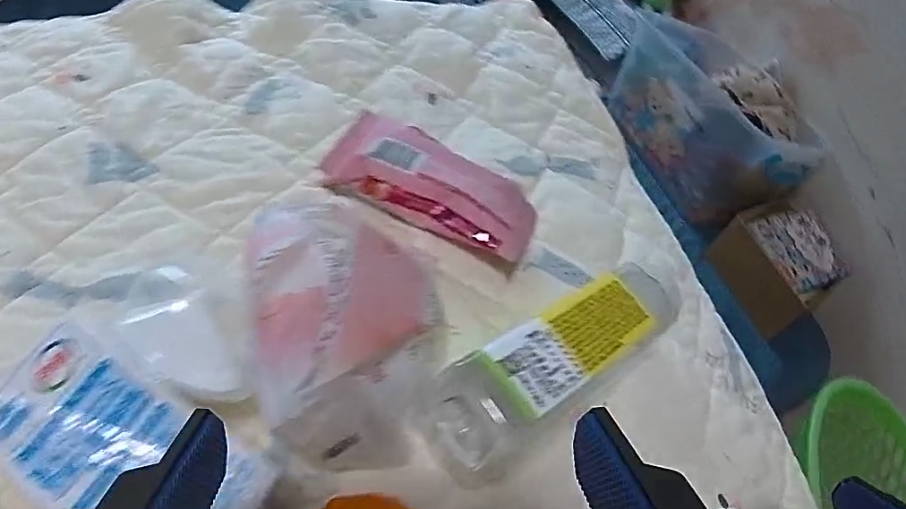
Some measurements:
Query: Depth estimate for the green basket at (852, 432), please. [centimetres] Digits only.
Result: 42.6
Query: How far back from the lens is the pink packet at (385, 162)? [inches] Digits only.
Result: 12.1
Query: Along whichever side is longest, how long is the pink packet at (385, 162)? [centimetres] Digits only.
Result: 12.6
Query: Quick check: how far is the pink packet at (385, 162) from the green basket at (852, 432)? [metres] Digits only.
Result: 0.567
